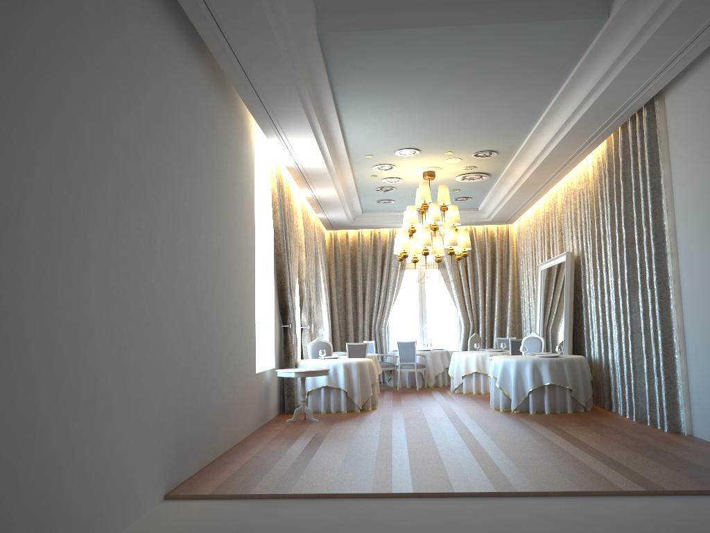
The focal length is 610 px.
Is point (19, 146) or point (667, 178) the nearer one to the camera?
point (19, 146)

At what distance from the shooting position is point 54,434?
3450mm

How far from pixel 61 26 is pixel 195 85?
2.60 metres

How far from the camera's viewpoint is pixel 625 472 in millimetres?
5465

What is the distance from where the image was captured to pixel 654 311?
789cm

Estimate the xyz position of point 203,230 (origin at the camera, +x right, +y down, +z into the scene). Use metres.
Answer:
(-1.56, -0.37, 6.33)

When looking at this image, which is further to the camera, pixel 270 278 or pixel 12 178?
pixel 270 278

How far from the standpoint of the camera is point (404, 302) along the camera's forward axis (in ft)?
75.8

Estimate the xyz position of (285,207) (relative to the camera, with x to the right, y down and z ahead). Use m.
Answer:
(-1.18, -1.00, 10.40)

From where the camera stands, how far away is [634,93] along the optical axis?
24.1ft

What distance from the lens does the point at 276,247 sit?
10.1 metres

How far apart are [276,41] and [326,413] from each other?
620 centimetres

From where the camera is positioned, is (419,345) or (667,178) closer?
(667,178)

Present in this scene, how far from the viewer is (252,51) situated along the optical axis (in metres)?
6.03

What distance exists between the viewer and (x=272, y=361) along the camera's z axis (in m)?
9.92

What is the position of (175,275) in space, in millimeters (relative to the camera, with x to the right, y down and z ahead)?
(-1596, 83, 5475)

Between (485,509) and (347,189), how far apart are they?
350 inches

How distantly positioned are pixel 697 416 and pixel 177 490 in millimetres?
5748

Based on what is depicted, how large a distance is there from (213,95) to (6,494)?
4900mm

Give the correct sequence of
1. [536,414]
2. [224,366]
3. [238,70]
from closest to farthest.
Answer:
[238,70], [224,366], [536,414]

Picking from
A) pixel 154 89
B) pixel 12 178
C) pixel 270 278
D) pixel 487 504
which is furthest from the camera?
pixel 270 278

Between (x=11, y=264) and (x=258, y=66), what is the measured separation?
13.0ft

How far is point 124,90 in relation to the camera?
14.8 ft
